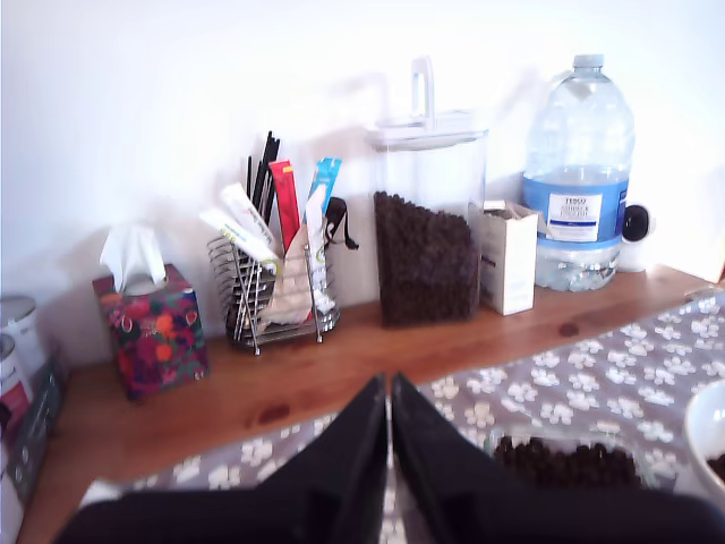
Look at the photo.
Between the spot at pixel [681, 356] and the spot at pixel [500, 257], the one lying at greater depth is the spot at pixel [500, 257].
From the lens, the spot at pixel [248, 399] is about 0.595 meters away.
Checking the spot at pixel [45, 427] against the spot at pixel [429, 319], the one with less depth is the spot at pixel [45, 427].
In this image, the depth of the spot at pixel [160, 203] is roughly 0.656 meters.
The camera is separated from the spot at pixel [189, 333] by 0.618 meters.
